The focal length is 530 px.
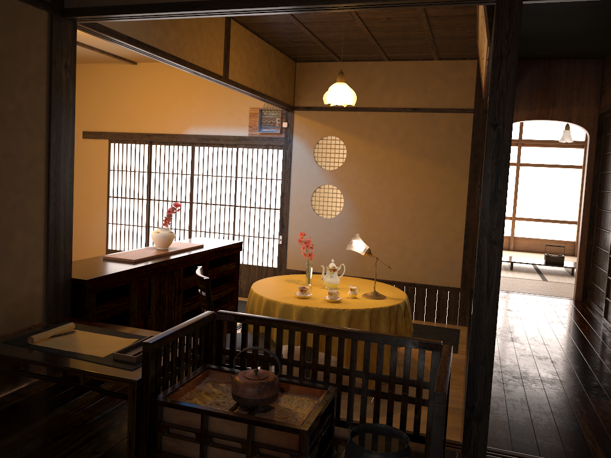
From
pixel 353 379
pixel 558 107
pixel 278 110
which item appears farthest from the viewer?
pixel 278 110

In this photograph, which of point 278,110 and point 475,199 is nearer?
point 475,199

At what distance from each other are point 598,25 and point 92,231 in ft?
21.8

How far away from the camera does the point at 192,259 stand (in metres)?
4.25

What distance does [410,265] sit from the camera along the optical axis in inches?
247

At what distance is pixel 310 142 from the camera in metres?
6.56

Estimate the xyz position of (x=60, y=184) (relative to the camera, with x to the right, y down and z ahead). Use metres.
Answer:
(-1.38, -0.16, 2.98)

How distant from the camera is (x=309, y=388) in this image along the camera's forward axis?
7.49 feet

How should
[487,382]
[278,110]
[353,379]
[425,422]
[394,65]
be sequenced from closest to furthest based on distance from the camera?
[487,382] → [353,379] → [425,422] → [394,65] → [278,110]

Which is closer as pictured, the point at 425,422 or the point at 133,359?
the point at 133,359

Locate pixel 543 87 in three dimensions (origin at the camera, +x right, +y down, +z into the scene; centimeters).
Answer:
(258, -136, 573)

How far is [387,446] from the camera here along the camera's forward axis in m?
2.07

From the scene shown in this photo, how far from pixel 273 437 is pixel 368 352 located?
0.66 metres

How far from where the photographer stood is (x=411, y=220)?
246 inches

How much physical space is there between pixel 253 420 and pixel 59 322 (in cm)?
149

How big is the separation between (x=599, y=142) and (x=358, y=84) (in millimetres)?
2703

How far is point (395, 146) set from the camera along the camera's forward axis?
6.25 metres

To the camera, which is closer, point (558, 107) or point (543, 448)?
point (543, 448)

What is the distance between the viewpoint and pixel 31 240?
283 cm

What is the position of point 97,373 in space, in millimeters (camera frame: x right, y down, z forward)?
(-871, 670, 2215)

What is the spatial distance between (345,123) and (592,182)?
9.18 ft

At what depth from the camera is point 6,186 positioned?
265cm

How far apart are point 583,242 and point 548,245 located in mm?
2139
